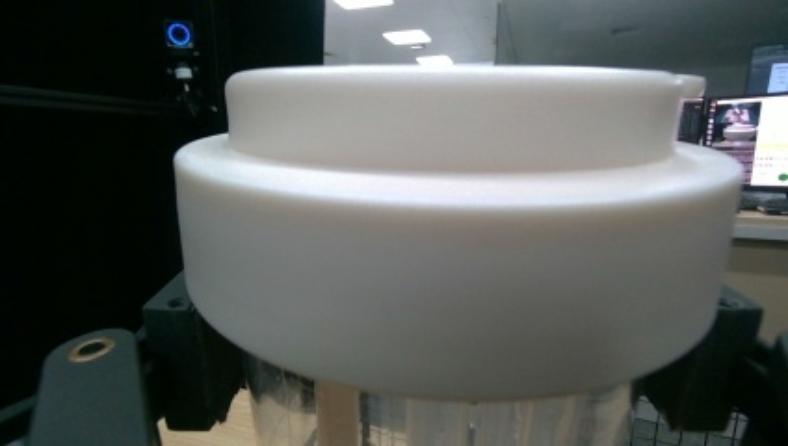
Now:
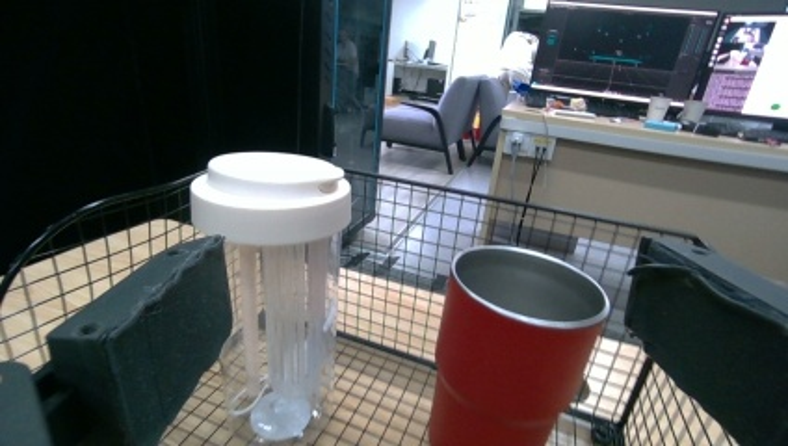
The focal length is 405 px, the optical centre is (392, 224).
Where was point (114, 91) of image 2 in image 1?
[142, 227]
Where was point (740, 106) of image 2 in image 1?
[748, 179]
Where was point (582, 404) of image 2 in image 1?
out of view
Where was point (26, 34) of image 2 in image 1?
[68, 186]
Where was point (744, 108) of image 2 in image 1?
[752, 180]
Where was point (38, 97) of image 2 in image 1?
[71, 243]
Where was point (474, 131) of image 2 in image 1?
hidden
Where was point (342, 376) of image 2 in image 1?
out of view
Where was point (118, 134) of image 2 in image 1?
[144, 267]
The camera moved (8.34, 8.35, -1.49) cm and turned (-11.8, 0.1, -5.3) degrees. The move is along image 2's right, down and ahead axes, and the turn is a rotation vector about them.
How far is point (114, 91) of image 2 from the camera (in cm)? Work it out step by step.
Match in image 1: (142, 227)
Lens distortion: small
Without the rotation = (142, 227) rotated by (11.8, -0.1, 5.3) degrees = (139, 119)
Shift in y = 119 - 91 = 28 px
Pixels from centre = 119 - 224 = -105 px
Depth = (focal length × move down - pixels from centre × move ahead) / shift = (405 × 8.35 - (-105) × (-1.49)) / 28 = (3381.75 - 156.45) / 28 = 3225.3 / 28 = 115.2 cm
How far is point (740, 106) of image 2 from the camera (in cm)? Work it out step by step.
Match in image 1: (748, 179)
Lens distortion: small
Without the rotation = (748, 179) rotated by (11.8, -0.1, 5.3) degrees = (766, 127)
Shift in x = 766 - 740 = 26 px
Pixels from centre = 766 - 392 = 374 px
Depth = (focal length × move right - pixels from centre × move ahead) / shift = (405 × 8.34 - 374 × (-1.49)) / 26 = (3377.7 - (-557.26)) / 26 = 3934.96 / 26 = 151.3 cm
